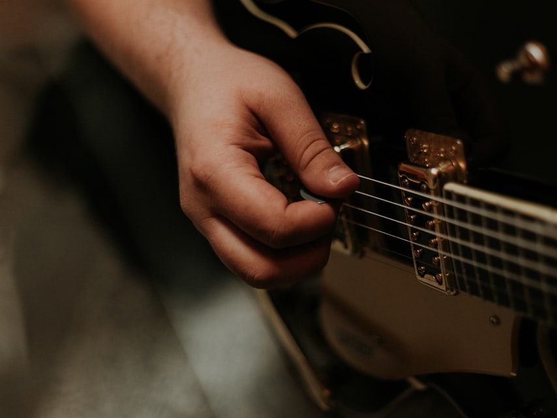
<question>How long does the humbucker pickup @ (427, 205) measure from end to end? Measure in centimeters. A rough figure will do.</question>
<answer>9 centimeters</answer>
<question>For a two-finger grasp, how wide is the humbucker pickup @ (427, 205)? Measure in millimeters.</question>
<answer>37 millimeters</answer>
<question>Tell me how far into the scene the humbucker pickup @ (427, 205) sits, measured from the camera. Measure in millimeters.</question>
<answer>513 millimeters</answer>
